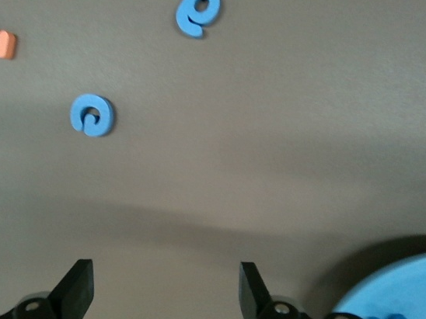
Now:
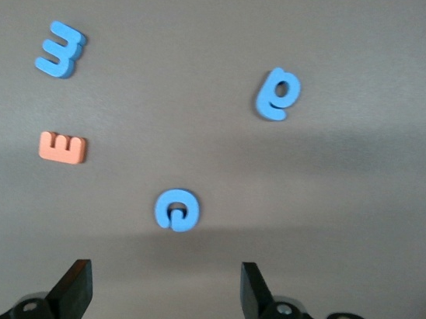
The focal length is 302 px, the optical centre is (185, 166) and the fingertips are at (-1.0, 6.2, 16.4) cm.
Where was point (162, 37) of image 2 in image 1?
out of view
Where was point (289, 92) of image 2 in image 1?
[208, 8]
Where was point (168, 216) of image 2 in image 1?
[81, 120]
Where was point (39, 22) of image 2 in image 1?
out of view
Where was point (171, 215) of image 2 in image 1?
[84, 119]
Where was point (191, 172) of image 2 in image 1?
[109, 80]
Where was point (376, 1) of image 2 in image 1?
out of view
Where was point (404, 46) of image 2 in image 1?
out of view
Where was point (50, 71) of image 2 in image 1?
out of view
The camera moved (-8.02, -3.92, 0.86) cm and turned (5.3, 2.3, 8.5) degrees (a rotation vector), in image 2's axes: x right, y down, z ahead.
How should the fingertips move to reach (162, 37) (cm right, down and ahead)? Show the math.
Same point in image 1: out of view, so can't triangulate
Estimated depth ≈ 21.6 cm
Right of the camera = (x − centre x) × depth / focal length = (162 − 185) × 21.6 / 302 = -1.6 cm
Down from the camera = (y − centre y) × depth / focal length = (37 − 166) × 21.6 / 302 = -9.2 cm
Offset = (right, down, depth) − fingertips = (-1.6, -9.2, 21.6) − (-1.0, 6.2, 16.4) = (-0.6, -15.4, 5.2) cm
Between the fingers? no
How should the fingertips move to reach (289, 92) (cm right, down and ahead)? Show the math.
Same point in image 1: (208, 8)
Lens distortion: small
Without the rotation = (208, 8) rotated by (-5.3, -2.3, -8.5) degrees = (175, 41)
Shift in x = 175 − 289 = -114 px
Pixels from centre = 175 − 185 = -10 px
Depth = (focal length × move right − pixels from centre × move ahead) / shift = (302 × (-8.02) − (-10) × 0.86) / (-114) = (-2422.04 − (-8.6)) / (-114) = -2413.44 / (-114) = 21.2 cm
Right of the camera = (x − centre x) × depth / focal length = (289 − 185) × 21.2 / 302 = 7.3 cm
Down from the camera = (y − centre y) × depth / focal length = (92 − 166) × 21.2 / 302 = -5.2 cm
Offset = (right, down, depth) − fingertips = (7.3, -5.2, 21.2) − (-1.0, 6.2, 16.4) = (8.3, -11.4, 4.8) cm
Between the fingers? no
